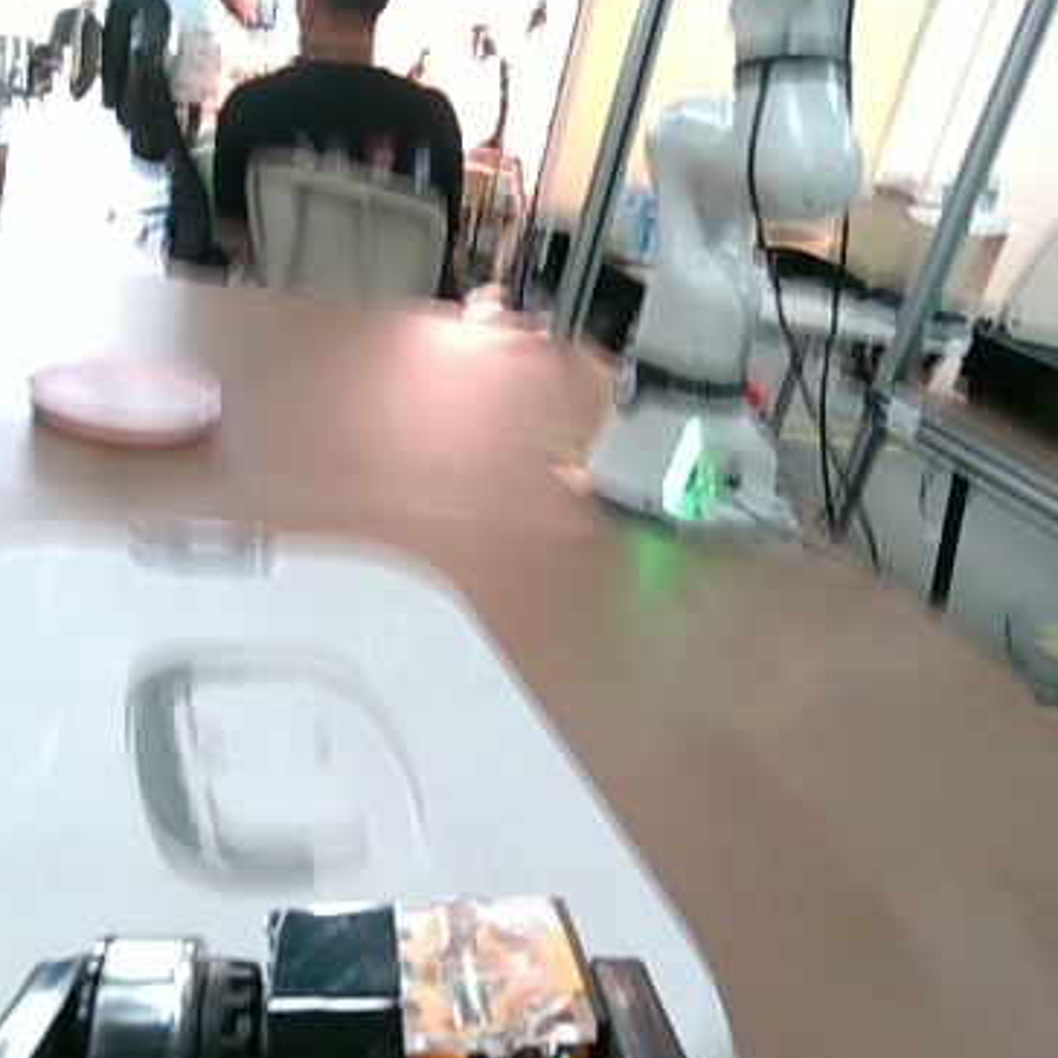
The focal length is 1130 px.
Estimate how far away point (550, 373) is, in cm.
158.8
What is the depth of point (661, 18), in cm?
170.3
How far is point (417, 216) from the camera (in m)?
2.296
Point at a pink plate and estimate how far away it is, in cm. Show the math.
Pixel: (120, 399)
Edges: (33, 401), (219, 401)
Span in the image = 219 - 33 = 186 px
True span ≈ 18.2 cm
Distance from the camera = focal length * true span / span in the image = 1130 * 18.2 / 186 = 110.6 cm
